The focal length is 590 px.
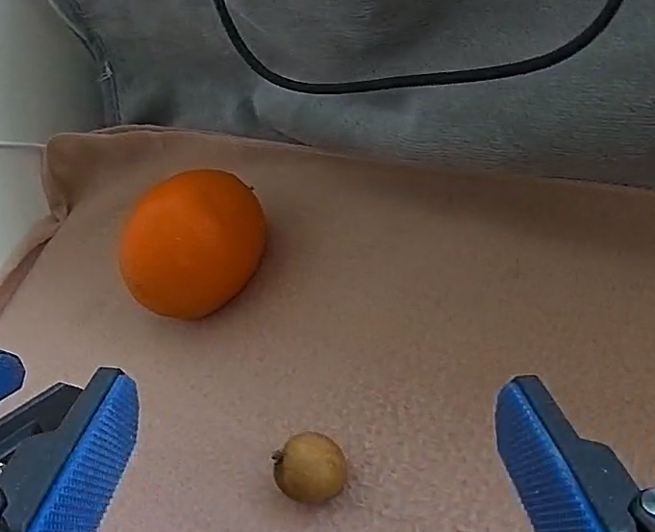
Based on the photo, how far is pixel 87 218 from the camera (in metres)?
0.367

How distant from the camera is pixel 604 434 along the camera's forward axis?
0.183m

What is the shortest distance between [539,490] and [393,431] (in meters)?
0.128

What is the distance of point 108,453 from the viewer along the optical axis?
97 mm

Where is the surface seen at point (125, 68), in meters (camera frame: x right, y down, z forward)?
(-0.128, -0.124, 0.347)

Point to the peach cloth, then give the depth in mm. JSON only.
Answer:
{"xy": [420, 341], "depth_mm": 234}

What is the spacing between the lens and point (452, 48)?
20.7 centimetres

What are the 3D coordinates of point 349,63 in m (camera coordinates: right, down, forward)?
(0.010, -0.087, 0.244)

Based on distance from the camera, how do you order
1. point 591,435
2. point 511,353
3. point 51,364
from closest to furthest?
point 591,435, point 511,353, point 51,364

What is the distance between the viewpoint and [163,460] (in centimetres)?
24.6

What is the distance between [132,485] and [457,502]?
14.2 centimetres

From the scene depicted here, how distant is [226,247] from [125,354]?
8.5 cm

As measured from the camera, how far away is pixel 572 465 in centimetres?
8.3

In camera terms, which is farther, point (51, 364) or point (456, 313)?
point (51, 364)

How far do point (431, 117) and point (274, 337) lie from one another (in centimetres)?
11.7

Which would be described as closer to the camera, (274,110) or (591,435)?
(591,435)

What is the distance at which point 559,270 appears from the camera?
224 mm

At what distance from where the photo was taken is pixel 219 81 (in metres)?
0.326
